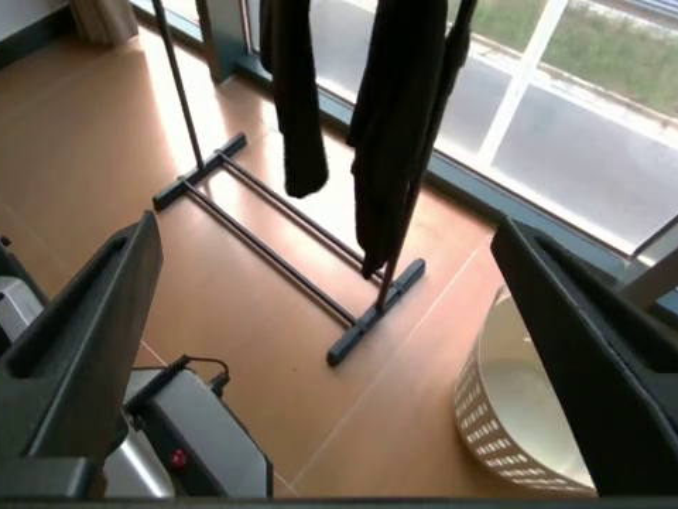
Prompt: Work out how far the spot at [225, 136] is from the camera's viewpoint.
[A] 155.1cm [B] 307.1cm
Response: A

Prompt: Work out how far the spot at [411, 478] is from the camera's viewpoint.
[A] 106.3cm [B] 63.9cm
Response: A

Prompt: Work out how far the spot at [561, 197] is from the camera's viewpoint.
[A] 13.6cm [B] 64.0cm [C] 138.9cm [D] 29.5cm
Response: C

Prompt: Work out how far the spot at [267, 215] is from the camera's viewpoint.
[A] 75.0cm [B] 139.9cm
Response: B

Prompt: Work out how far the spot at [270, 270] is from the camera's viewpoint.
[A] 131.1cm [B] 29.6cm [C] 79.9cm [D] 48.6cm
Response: A

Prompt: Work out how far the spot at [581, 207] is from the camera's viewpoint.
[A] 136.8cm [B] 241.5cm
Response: A

